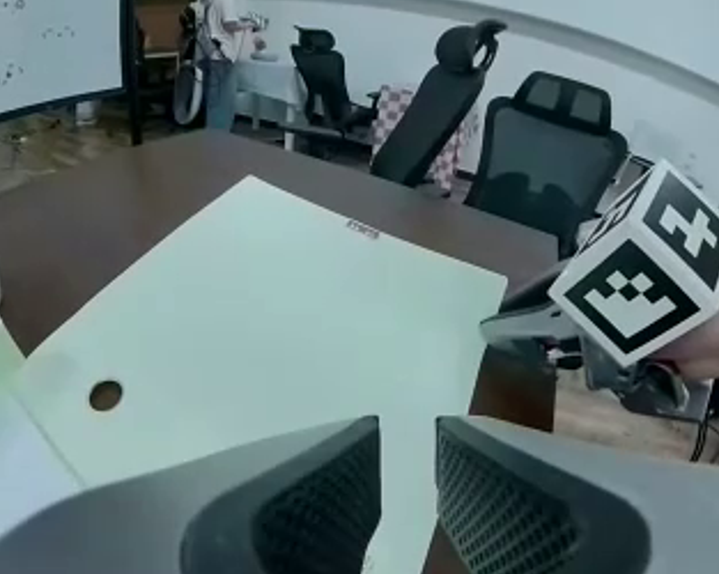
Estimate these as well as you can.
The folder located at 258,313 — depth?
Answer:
28.9 centimetres
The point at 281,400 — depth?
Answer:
24.1 centimetres
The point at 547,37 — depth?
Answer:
198.1 centimetres
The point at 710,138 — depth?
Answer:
175.1 centimetres
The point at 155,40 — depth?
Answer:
306.6 centimetres
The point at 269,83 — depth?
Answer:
252.4 centimetres
